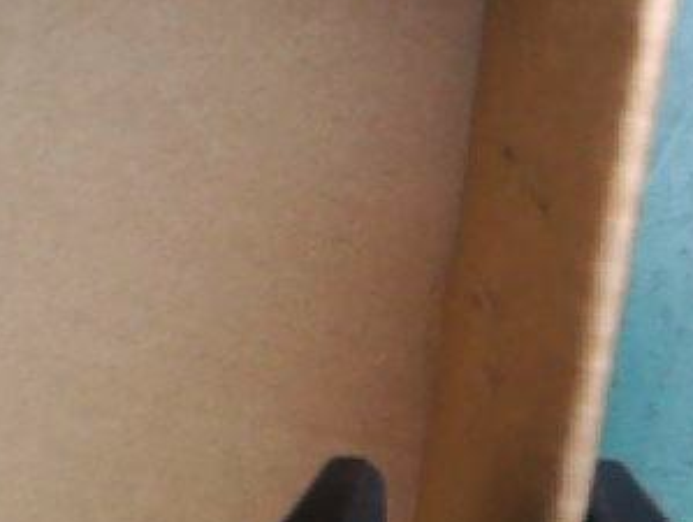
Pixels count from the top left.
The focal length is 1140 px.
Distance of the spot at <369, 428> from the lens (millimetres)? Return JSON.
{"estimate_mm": 210}
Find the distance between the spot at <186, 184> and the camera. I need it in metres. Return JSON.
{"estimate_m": 0.209}
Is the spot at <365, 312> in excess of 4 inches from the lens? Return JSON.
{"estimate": true}
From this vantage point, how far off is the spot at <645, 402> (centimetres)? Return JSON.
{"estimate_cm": 20.6}
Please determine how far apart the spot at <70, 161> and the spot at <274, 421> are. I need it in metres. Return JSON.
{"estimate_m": 0.059}
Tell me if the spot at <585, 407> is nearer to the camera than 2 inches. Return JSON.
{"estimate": false}
